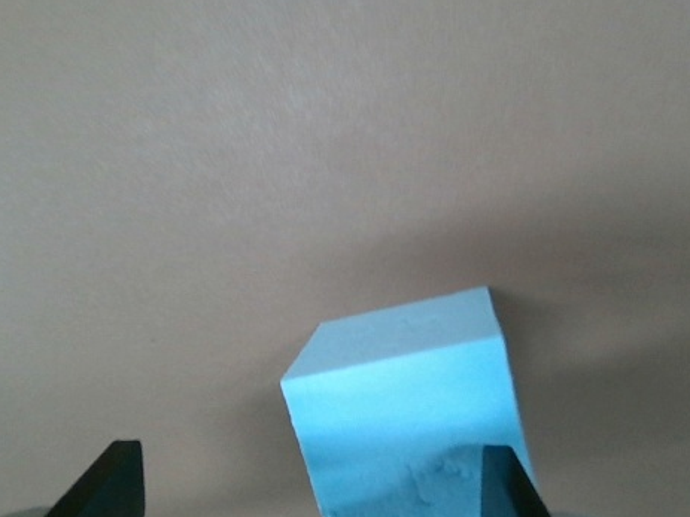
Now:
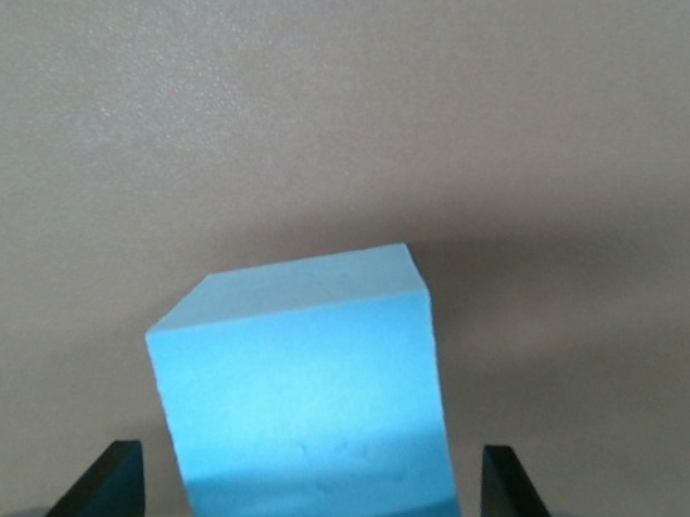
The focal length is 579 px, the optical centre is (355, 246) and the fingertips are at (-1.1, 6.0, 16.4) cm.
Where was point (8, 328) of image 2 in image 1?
[167, 374]
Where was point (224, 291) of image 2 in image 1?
[336, 339]
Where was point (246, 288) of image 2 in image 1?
[354, 336]
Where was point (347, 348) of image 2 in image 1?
[445, 386]
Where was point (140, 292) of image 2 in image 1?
[269, 340]
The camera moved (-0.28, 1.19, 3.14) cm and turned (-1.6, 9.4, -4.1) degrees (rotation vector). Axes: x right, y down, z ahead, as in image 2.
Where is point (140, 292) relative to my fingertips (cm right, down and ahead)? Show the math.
In image 1: (269, 340)
Lens distortion: small
With the camera's turn undone = (269, 340) rotated by (1.6, -9.4, 4.1) degrees = (163, 317)
Disparity in y = 317 - 292 = 25 px
Pixels from centre = 317 - 246 = 71 px
Depth = (focal length · move down - pixels from centre · move ahead) / disparity = (579 · 1.19 - 71 · 3.14) / 25 = (689.01 - 222.94) / 25 = 466.07 / 25 = 18.6 cm
Right of the camera = (x - centre x) · depth / focal length = (140 - 355) · 18.6 / 579 = -6.9 cm
Down from the camera = (y - centre y) · depth / focal length = (292 - 246) · 18.6 / 579 = 1.5 cm
From the fingertips = (right, down, depth) - fingertips = (-6.9, 1.5, 18.6) - (-1.1, 6.0, 16.4) = (-5.8, -4.5, 2.2) cm
Between the fingers? no
